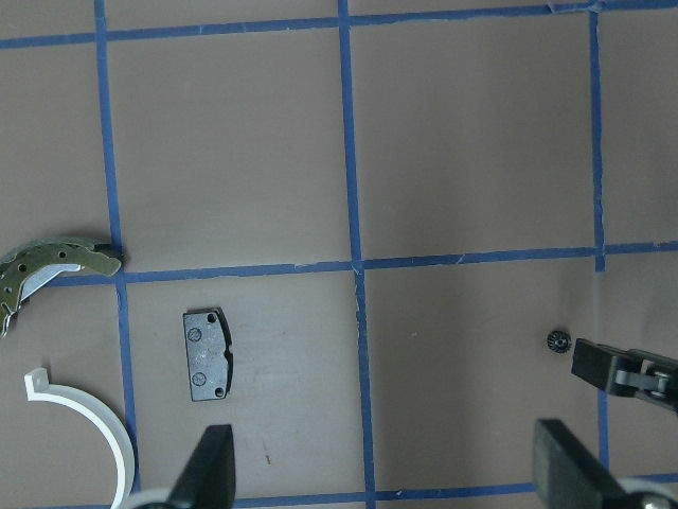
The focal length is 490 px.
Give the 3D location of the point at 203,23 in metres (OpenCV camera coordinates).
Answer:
(-0.136, -0.229, 0.483)

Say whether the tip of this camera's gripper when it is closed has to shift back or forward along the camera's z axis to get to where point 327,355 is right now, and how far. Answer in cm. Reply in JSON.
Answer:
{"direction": "forward", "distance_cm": 33.9}

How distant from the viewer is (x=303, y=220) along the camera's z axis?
1.616 feet

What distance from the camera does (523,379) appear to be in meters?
0.499

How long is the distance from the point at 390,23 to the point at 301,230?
0.221 meters

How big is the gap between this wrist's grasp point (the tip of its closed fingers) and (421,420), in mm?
365

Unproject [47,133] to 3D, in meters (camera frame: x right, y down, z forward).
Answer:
(-0.294, -0.123, 0.489)

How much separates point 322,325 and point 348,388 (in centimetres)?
7.0

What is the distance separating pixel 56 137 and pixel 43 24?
0.111 metres

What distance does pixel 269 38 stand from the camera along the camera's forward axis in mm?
484

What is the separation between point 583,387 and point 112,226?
503 mm

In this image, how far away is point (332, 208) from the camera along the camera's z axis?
1.613 feet

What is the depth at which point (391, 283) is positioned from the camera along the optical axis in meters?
0.495

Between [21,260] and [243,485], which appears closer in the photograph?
[21,260]

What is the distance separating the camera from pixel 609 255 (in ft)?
1.616

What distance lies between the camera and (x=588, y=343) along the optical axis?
1.313 feet

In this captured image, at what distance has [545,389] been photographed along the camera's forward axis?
1.639ft

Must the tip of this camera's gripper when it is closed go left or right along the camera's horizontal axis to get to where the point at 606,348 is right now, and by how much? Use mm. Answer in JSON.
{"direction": "right", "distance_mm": 190}

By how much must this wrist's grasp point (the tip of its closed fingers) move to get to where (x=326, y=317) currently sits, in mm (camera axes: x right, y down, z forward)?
(-28, 4, 337)

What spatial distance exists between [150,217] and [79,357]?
0.528 feet

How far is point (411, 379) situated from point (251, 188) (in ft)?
0.825

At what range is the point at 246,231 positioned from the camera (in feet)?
1.619

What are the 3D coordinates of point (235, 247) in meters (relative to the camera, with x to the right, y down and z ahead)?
(-0.107, -0.009, 0.494)
